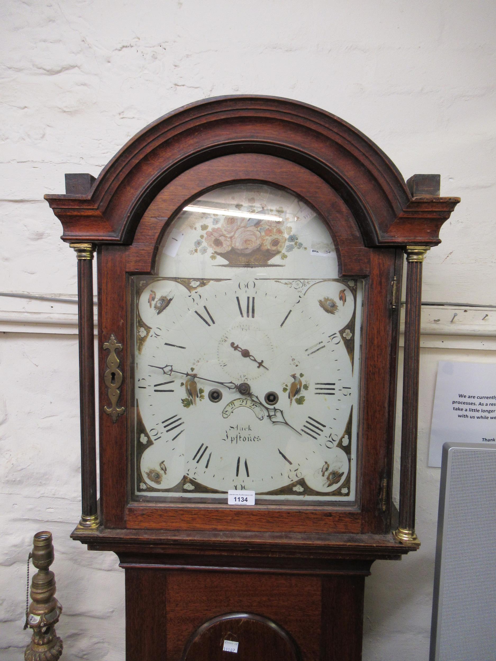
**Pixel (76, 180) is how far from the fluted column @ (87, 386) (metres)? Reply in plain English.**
approx 0.279 m

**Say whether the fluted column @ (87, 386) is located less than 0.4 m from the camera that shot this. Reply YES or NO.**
NO

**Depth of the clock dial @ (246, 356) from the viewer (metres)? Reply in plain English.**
Close to 0.751 m.

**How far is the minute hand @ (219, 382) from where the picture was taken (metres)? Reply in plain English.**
Maybe 0.756 m.

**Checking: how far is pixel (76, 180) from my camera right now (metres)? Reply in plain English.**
Roughly 0.708 m from the viewpoint.

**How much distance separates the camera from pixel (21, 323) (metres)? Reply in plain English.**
0.979 m from the camera.

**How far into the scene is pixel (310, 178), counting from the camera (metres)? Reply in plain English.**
I'd say 0.724 m.

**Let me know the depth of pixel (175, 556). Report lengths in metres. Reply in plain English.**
Close to 0.769 m.

